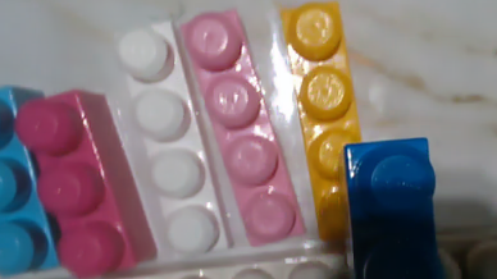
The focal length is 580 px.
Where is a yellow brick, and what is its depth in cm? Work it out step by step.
Pixel: (313, 23)
Edge pixels: (303, 125), (357, 115)
Apparent size = sqrt((357 - 303)**2 + (125 - 115)**2) = 55 px
Real size ~ 2.9 cm
Distance = focal length * real size / apparent size = 580 * 2.9 / 55 = 30.6 cm
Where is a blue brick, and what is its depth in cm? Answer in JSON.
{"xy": [17, 245], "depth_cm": 27.5}
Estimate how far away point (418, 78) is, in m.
0.326
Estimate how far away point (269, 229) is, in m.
0.299
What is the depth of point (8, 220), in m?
0.290
